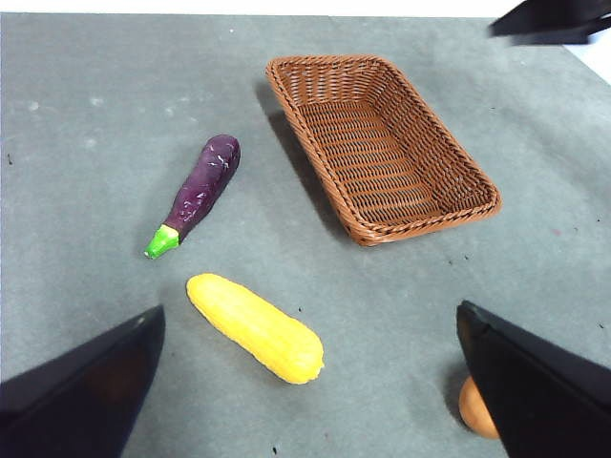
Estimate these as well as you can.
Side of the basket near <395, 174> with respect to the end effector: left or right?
right
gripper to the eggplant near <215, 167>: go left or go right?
left
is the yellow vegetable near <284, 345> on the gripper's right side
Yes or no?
no
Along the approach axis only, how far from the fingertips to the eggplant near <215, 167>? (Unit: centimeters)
32.8
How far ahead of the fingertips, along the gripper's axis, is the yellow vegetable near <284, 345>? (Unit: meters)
0.173
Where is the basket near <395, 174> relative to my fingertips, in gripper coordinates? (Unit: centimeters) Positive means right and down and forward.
10.6, 5.6, 43.1
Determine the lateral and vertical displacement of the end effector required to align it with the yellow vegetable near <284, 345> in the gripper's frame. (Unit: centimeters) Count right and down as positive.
-2.2, 13.4
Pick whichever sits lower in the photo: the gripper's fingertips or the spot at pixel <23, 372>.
the spot at pixel <23, 372>
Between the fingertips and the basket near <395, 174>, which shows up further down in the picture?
the fingertips
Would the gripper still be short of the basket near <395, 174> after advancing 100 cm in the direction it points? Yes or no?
no
